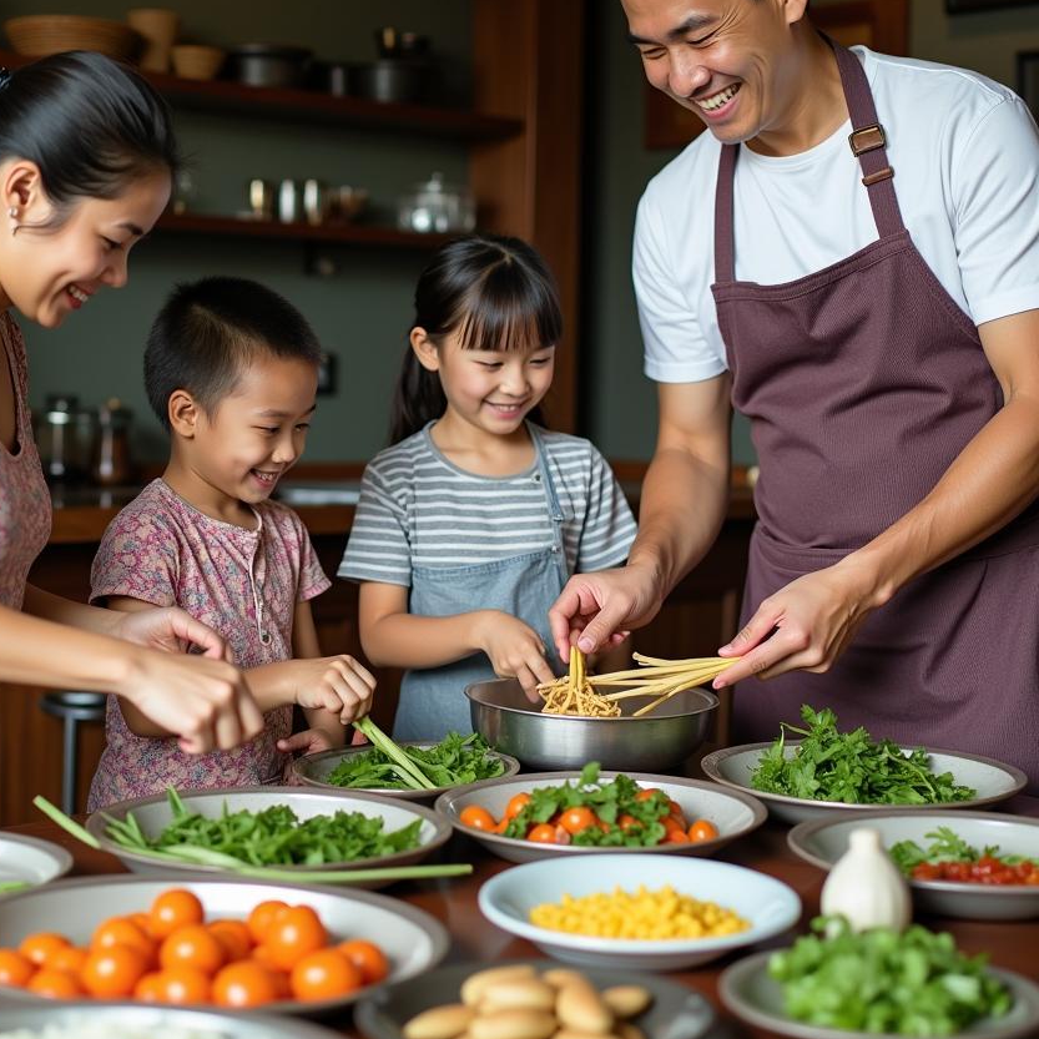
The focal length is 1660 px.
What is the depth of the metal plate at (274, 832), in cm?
164.4
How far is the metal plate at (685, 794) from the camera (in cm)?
168.9
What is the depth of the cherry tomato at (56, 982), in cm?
115.6
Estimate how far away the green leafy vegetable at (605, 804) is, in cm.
159.4
